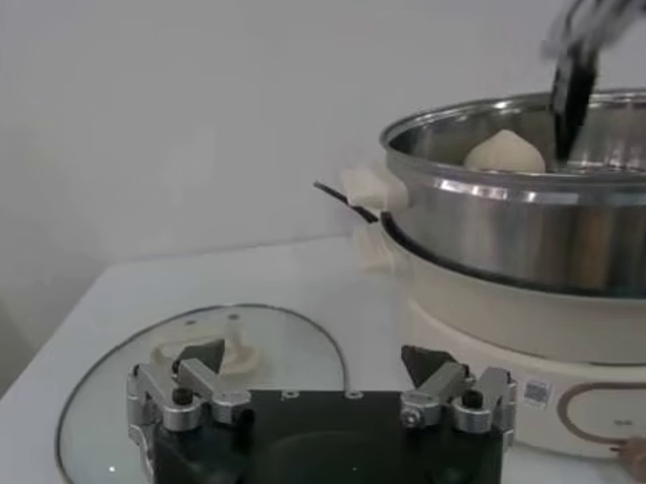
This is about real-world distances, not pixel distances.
The distance from the spot at pixel column 528, row 186 to the spot at pixel column 323, row 245 is forty-four centimetres.
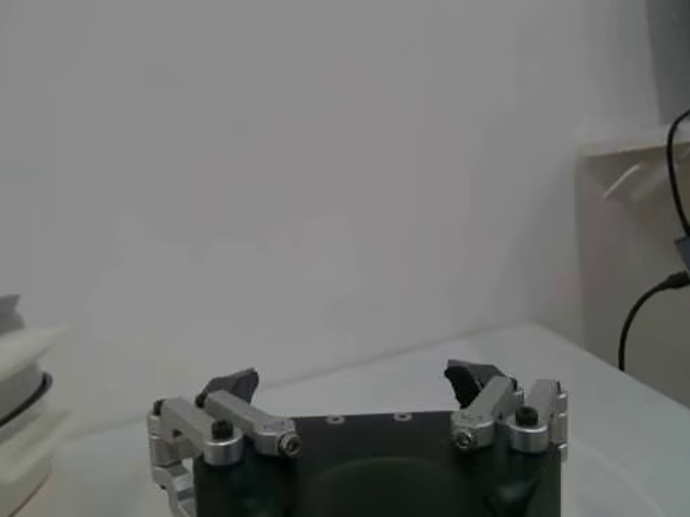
The distance from the spot at pixel column 503, row 333 to the spot at pixel column 678, row 367 is twenty-five centimetres.
